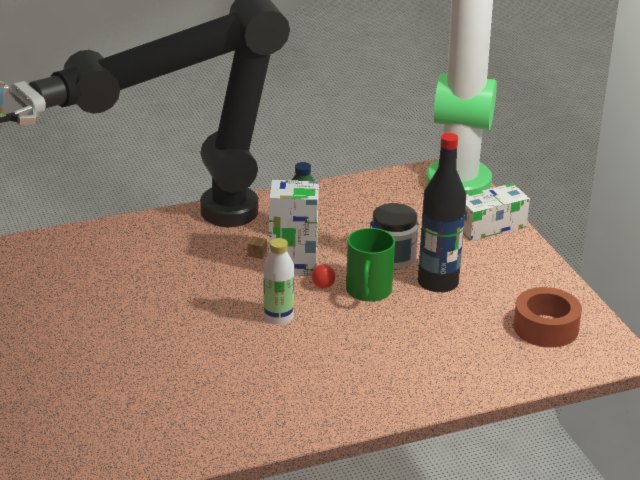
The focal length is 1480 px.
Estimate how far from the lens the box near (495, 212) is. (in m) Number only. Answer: 2.83
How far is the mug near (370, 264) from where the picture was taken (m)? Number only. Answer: 2.62
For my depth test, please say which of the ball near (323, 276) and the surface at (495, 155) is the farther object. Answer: surface at (495, 155)
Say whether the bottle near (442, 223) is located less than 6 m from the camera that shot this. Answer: yes
